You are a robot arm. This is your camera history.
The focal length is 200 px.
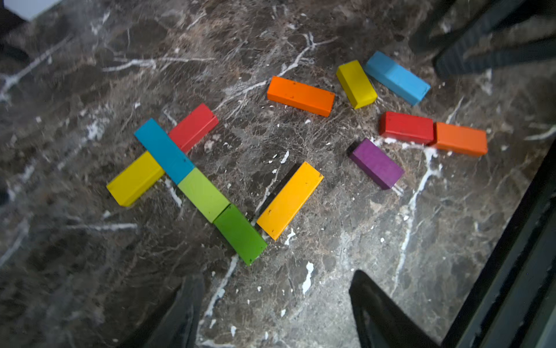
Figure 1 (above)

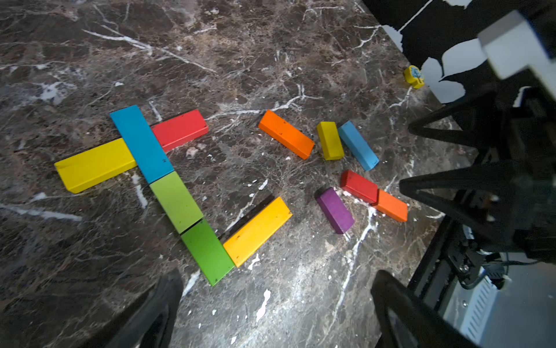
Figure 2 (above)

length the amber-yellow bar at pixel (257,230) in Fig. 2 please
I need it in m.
0.09 m
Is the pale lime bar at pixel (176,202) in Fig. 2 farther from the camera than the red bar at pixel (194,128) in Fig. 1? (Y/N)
N
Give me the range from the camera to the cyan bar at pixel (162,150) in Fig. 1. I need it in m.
0.24 m
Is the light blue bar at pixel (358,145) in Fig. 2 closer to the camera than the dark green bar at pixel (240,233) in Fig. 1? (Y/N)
N
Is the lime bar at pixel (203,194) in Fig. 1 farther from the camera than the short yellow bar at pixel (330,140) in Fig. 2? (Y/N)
N
